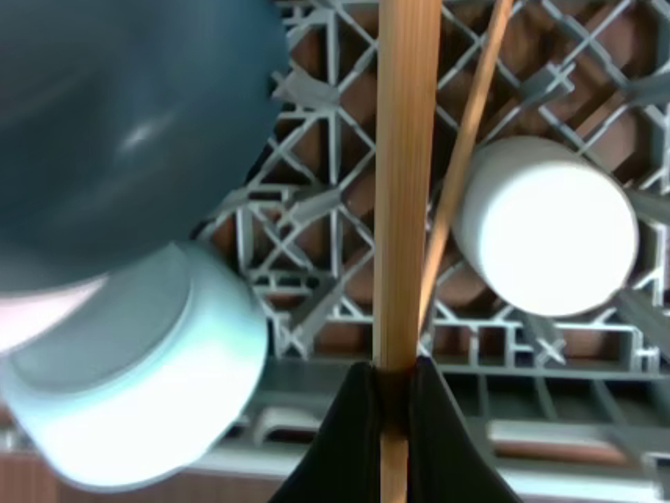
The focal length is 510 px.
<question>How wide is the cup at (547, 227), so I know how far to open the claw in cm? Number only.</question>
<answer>7</answer>
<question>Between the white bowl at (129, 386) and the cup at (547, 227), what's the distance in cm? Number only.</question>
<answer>18</answer>
